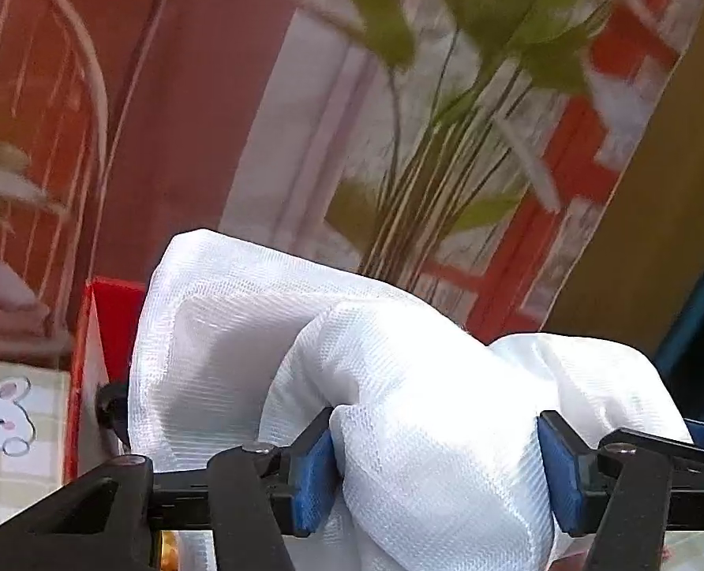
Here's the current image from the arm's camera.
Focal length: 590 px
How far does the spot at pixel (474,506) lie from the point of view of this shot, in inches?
4.3 in
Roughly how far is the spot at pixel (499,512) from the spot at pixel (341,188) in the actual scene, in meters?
0.430 m
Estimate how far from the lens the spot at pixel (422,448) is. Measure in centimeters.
11.3 cm
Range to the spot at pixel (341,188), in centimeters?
51.5 cm
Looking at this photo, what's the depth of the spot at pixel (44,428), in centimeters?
36.7 cm
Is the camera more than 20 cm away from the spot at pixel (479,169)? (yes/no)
Yes
